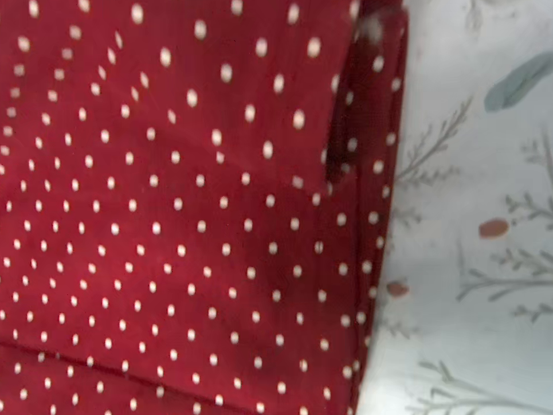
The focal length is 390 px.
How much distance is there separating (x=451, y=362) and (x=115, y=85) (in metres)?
0.160

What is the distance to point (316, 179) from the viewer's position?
139 mm

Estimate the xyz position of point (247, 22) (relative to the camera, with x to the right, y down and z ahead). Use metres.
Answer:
(-0.010, -0.054, 0.129)

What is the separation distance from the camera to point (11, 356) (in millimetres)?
180

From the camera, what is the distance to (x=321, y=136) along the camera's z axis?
13.0 centimetres

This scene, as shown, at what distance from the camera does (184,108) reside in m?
0.139

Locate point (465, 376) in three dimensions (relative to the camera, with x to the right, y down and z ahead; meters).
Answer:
(0.069, 0.058, 0.139)

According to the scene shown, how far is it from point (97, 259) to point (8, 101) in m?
0.080

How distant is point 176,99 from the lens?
139 millimetres

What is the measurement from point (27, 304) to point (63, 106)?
0.293 feet

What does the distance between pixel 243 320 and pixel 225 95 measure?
8.0 cm

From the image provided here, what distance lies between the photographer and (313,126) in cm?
13.0

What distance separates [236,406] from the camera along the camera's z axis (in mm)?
152

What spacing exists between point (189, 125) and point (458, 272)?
4.29 inches

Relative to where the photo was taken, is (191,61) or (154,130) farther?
(154,130)

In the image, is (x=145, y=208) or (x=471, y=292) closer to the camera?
(x=471, y=292)

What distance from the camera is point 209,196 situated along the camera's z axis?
0.155m

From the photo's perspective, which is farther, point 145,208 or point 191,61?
point 145,208

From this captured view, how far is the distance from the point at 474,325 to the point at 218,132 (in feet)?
0.368

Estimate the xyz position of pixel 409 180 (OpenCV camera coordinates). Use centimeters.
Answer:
(4.9, -0.9, 14.6)

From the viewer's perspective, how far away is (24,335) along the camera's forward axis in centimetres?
18.0
